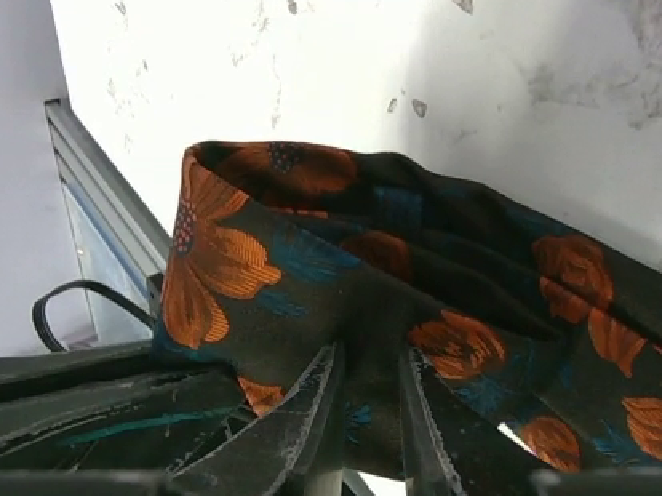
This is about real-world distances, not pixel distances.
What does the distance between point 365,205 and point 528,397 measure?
6.0 centimetres

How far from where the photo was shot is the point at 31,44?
0.517 meters

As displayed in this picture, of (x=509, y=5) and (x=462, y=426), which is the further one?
(x=509, y=5)

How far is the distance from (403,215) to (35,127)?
1.631ft

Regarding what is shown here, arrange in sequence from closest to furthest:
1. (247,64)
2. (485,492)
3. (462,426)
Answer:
1. (485,492)
2. (462,426)
3. (247,64)

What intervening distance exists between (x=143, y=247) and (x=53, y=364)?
0.312 metres

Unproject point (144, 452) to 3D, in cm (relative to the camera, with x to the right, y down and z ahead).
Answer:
(-4.4, 4.8, 15.0)

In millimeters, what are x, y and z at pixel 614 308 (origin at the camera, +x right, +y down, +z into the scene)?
(62, 13, 131)

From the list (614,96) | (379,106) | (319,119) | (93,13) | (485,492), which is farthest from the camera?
(93,13)

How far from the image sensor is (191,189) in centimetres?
13.8

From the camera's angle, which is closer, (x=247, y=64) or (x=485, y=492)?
(x=485, y=492)

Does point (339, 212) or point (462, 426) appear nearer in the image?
point (462, 426)

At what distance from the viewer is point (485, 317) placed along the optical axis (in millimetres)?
141

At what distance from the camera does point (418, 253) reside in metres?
0.142

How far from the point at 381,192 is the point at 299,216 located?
2.3 centimetres

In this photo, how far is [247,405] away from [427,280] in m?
0.057

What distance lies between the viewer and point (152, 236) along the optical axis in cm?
42.7

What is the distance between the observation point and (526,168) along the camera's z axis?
148 mm

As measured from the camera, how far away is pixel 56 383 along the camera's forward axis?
14.4cm

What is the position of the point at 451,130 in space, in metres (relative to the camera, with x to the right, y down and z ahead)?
(0.032, -0.031, 0.164)

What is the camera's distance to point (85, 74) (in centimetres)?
42.5

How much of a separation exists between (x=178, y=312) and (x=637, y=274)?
0.102 m

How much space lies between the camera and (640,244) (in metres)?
0.128
